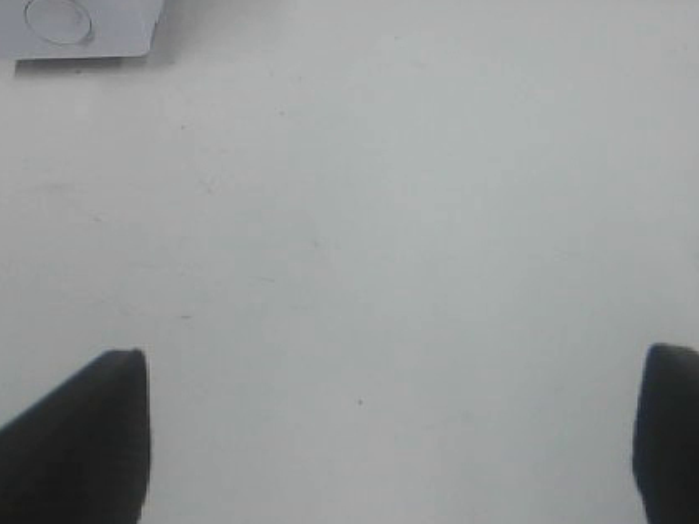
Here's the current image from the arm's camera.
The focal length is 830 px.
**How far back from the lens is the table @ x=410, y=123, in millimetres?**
494mm

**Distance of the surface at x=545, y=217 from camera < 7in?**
No

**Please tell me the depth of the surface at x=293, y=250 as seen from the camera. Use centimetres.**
43.9cm

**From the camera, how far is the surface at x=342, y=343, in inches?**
15.9in

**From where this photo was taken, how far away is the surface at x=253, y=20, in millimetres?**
557mm

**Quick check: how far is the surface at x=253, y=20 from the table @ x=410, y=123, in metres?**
0.144m

